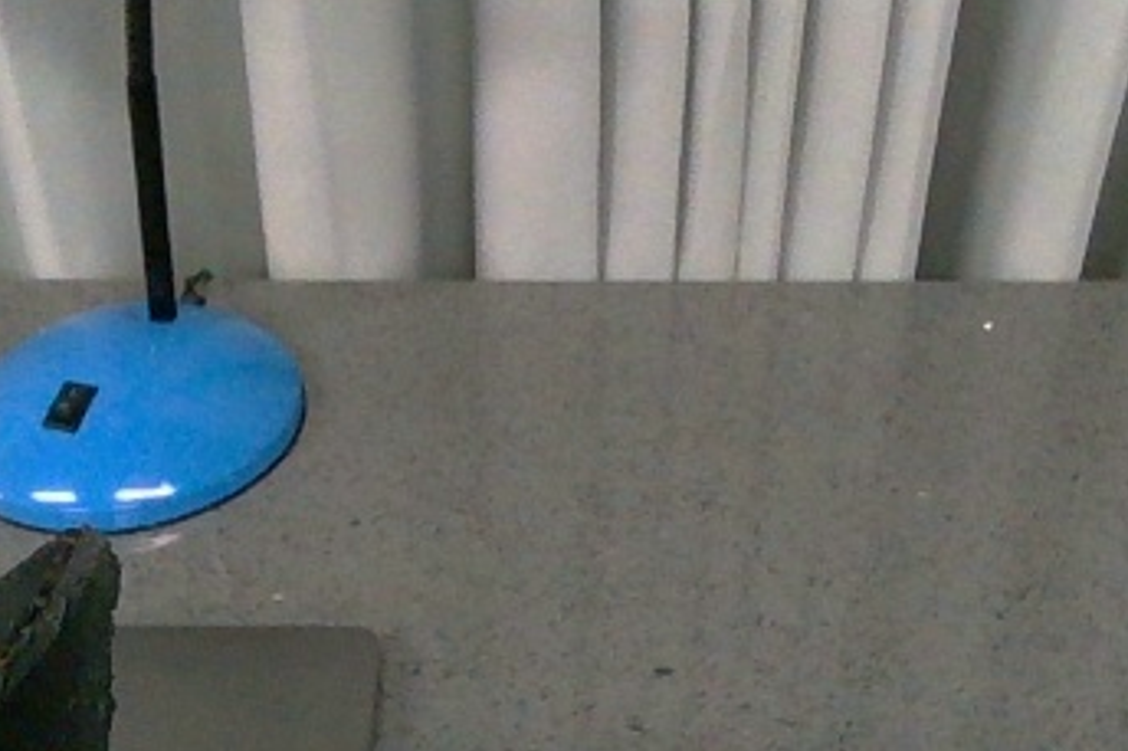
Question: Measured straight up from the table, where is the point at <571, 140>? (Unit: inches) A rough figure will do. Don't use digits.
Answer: three inches

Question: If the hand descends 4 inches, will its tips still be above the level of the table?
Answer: yes

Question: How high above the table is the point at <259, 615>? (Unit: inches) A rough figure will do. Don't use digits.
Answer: zero inches

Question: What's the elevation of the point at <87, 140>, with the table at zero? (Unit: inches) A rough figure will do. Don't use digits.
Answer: three inches

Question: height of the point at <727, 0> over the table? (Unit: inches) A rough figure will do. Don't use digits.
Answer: six inches

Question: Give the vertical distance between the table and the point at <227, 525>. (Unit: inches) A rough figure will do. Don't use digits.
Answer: zero inches

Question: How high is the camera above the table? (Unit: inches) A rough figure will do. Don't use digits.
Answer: thirteen inches

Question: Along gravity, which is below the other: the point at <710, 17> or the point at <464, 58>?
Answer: the point at <464, 58>

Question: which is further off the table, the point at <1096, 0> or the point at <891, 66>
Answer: the point at <1096, 0>

